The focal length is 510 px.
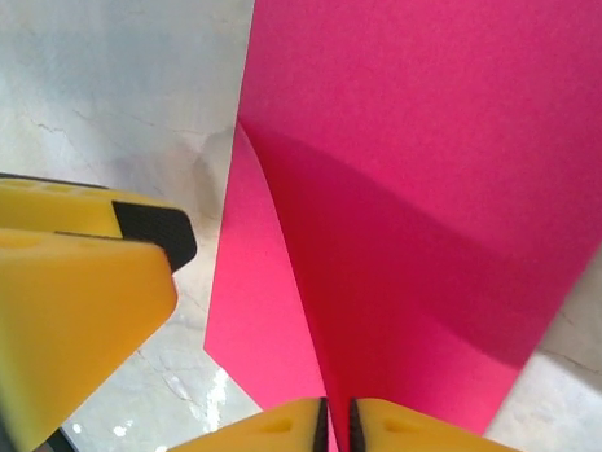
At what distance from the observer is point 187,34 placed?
0.149 metres

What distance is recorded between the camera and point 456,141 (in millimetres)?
98

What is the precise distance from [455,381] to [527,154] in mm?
54

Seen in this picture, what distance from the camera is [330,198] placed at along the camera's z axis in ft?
0.412

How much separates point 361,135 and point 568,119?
1.75 inches

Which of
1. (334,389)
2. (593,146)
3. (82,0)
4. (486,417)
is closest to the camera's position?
(593,146)

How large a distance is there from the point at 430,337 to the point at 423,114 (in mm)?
50

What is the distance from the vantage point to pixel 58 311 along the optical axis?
9.1 cm

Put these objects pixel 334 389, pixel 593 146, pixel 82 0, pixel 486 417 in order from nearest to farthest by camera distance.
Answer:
1. pixel 593 146
2. pixel 486 417
3. pixel 334 389
4. pixel 82 0

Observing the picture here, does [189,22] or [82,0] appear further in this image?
[82,0]

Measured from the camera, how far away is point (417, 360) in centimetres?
11.9

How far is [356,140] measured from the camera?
11.5 cm

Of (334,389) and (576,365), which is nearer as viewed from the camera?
(576,365)

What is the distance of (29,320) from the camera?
87 millimetres

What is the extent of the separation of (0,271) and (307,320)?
0.081 metres

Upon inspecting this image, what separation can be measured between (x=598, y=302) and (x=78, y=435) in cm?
35.0

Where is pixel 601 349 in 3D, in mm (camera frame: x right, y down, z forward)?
(55, 22, 89)

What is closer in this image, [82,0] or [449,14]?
[449,14]

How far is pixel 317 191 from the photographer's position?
12.8cm

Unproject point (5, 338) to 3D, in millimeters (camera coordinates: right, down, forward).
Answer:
(-48, 18, 85)

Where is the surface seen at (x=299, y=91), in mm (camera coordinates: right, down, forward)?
(0, -33, 124)

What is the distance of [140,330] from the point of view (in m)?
0.106

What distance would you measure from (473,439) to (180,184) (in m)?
0.129
